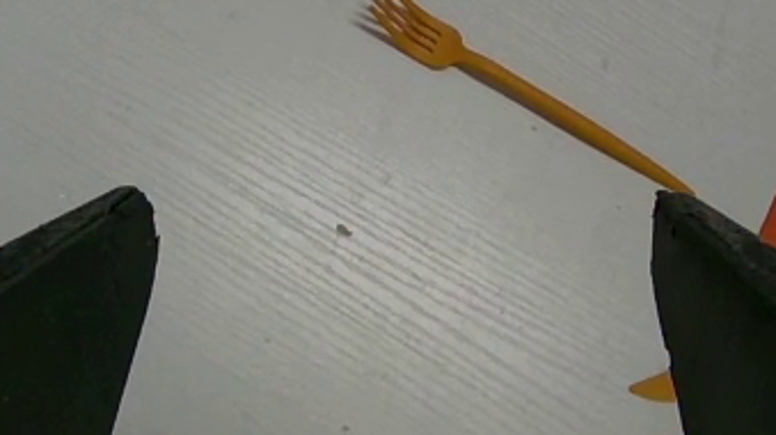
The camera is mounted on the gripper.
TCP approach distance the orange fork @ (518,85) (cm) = 19
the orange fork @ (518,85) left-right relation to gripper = right
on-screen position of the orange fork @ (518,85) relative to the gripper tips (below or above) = above
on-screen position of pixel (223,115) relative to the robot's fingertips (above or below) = above
